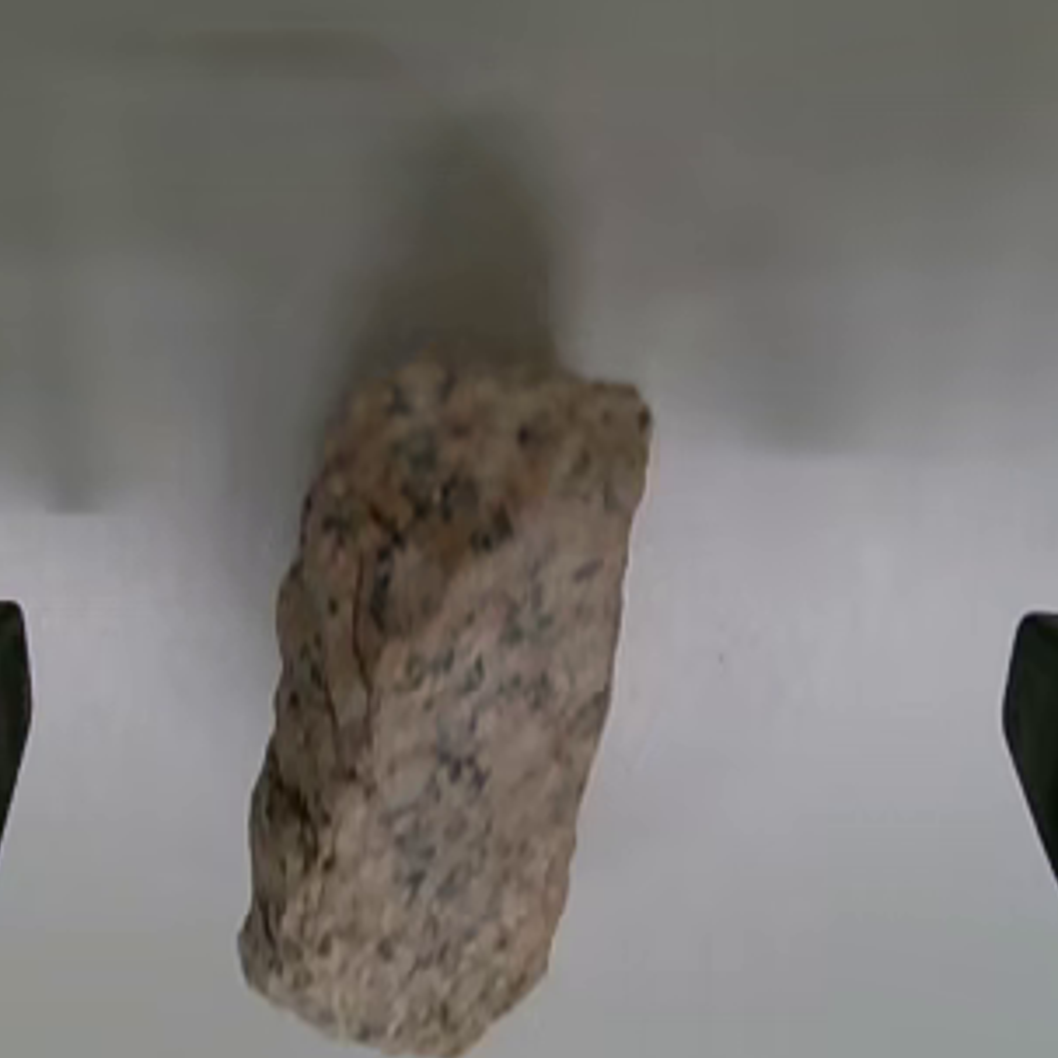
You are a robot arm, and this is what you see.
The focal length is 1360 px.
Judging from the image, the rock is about 5.4cm long.
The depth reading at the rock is 8.4cm.
